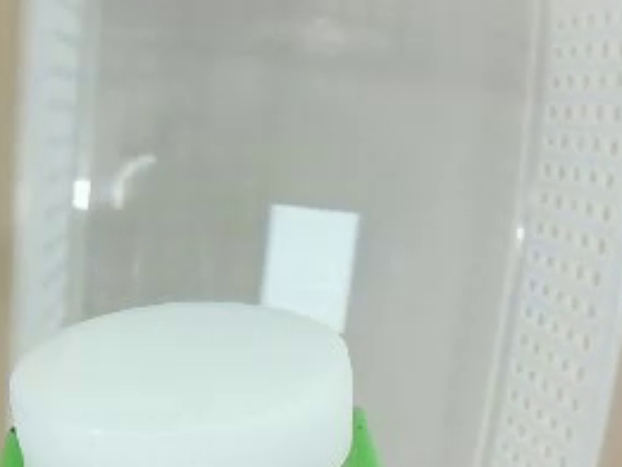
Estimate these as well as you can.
> How far into the scene is the small white slip located at [313, 265], counting from the camera (cm)? No need to be exact. Just the number.
35
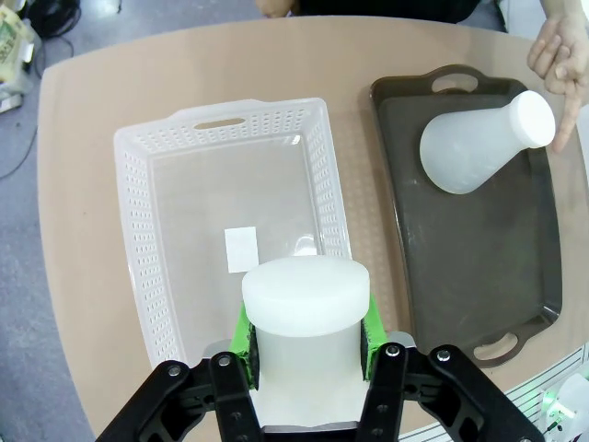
> How far into the scene is the basket located at [139, 231], counting from the camera (cm)? No need to be exact. Just the number.
31
